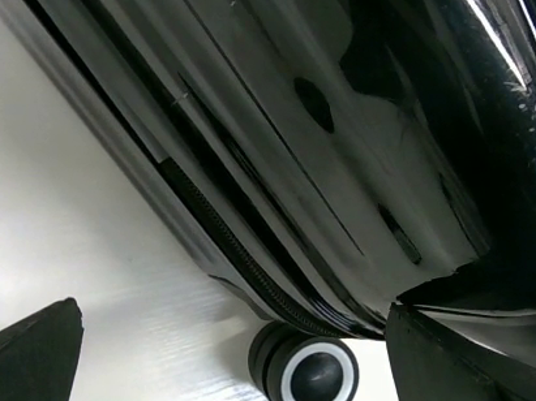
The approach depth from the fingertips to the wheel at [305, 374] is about 5.1 centimetres.
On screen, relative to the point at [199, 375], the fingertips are higher.
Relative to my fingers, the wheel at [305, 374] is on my right.
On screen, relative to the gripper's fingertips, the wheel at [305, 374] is lower.
